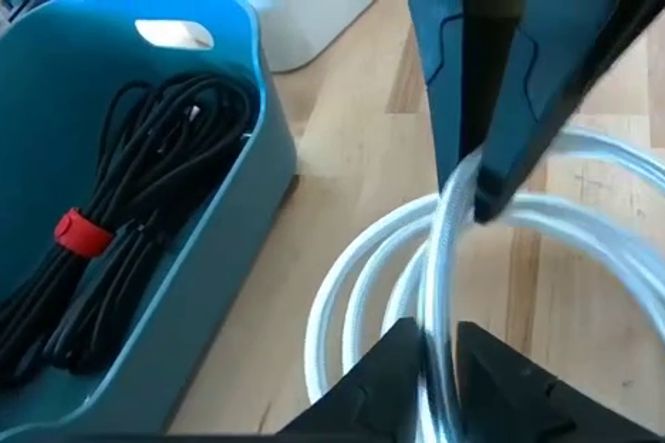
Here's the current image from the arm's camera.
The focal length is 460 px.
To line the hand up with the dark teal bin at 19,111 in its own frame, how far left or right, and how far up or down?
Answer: Left: 0.195 m, up: 0.048 m.
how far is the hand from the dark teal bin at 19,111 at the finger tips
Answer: About 0.243 m.
